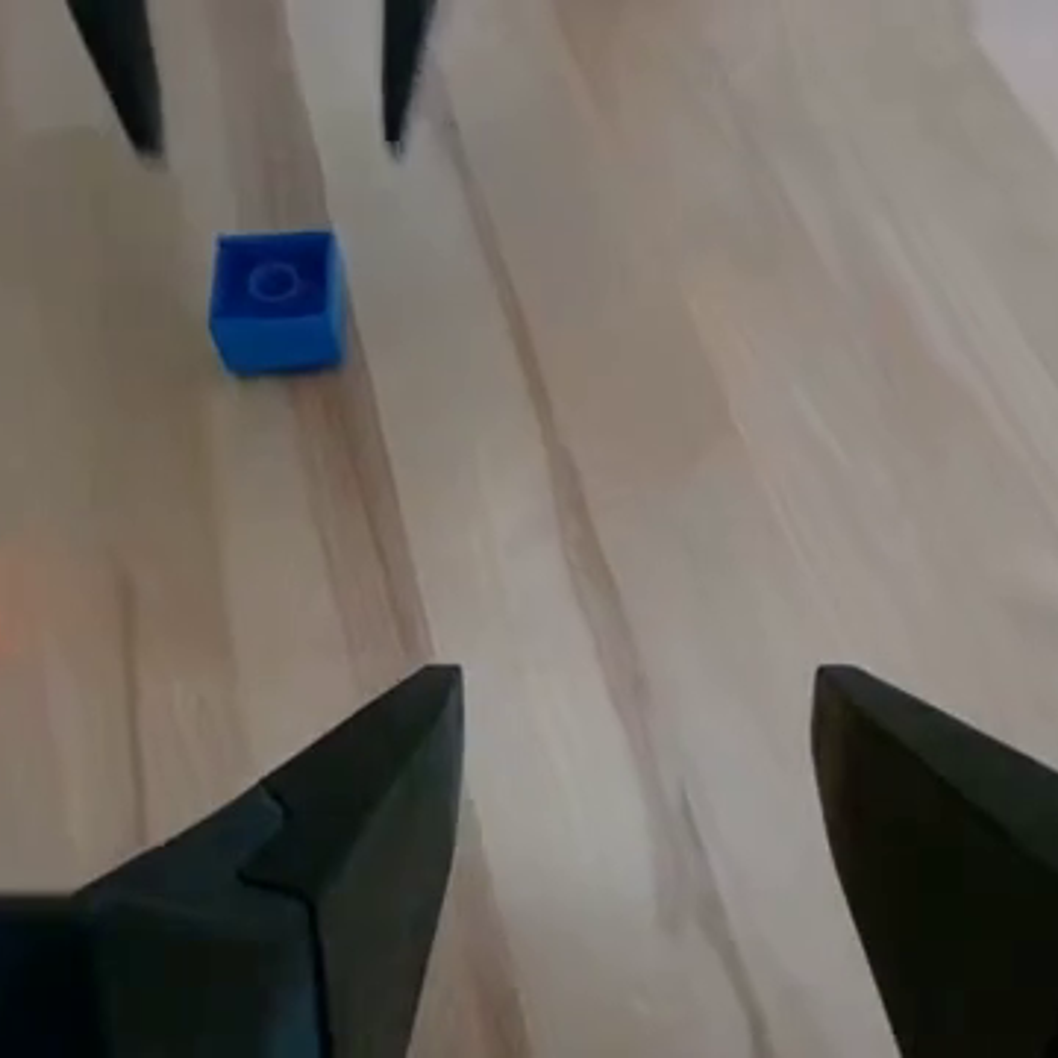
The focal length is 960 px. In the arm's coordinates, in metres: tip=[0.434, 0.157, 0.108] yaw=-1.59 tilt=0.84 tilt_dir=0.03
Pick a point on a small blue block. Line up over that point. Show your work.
Small blue block: at (277, 304)
Spot straight below the gripper: (625, 856)
Error right in the picture: about -0.087 m
Error up in the picture: about 0.134 m
Picture right, in the arm's axes = (cos(yaw), sin(yaw)) = (cos(-1.59), sin(-1.59)) = (-0.019, -1.000)
Picture up, in the arm's axes = (-sin(yaw), cos(yaw)) = (1.000, -0.019)
Move = error right * picture right + error up * picture up = -0.087 * (-0.019, -1.000) + 0.134 * (1.000, -0.019) = (0.136, 0.084) m
Target = tip + move = (0.434, 0.157) + (0.136, 0.084) = (0.570, 0.241) m
Distance to move = sqrt(0.136^2 + 0.084^2) = 0.160 m
Lined up to begin with (within 0.02 m)? 0.160 >= 0.02, so no
